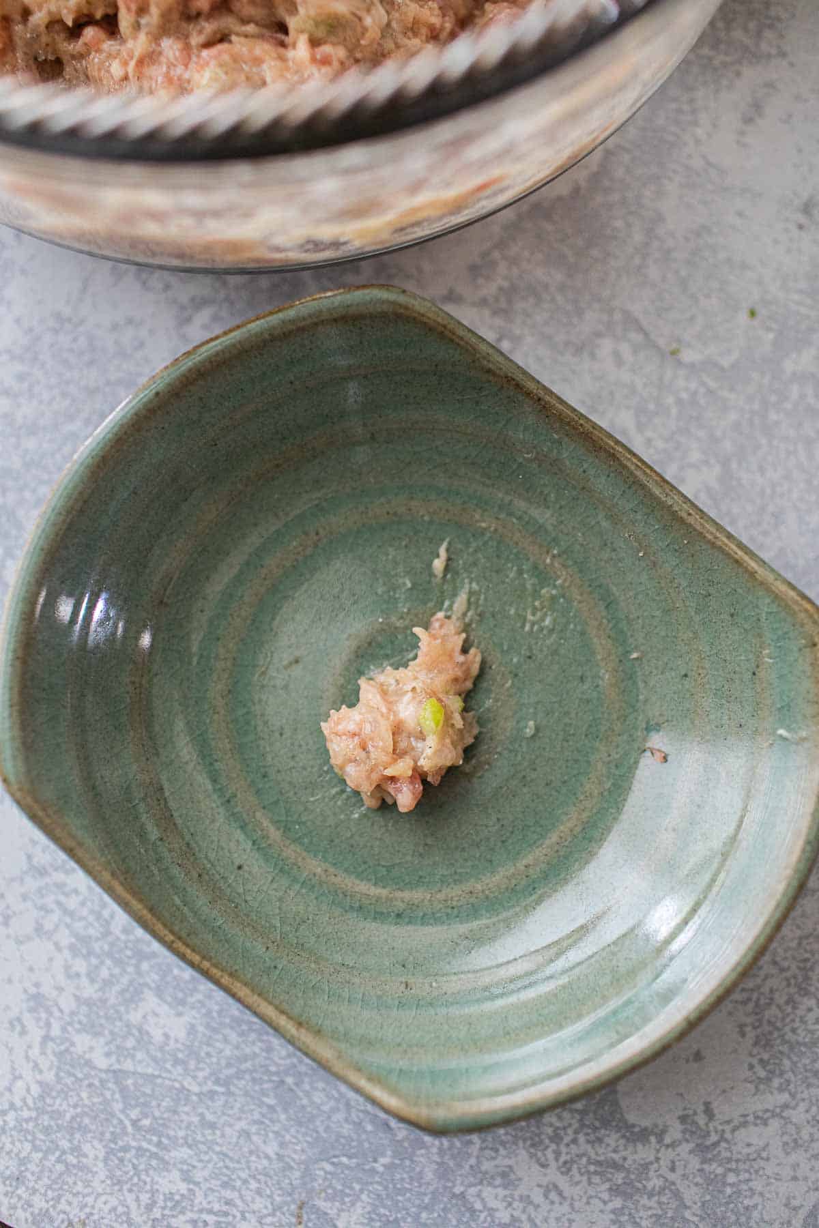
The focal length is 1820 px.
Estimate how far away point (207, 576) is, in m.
0.36
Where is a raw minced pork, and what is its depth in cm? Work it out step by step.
Position in the image: (408, 720)
Edge pixels: (359, 791), (462, 632)
Span in the image = √((462 - 359)² + (791 - 632)²) = 189 px
Real span ≈ 3.6 cm
Distance = focal length × real span / span in the image = 1820 × 3.6 / 189 = 34.7 cm
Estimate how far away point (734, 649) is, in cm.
33.8
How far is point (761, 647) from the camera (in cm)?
33.4
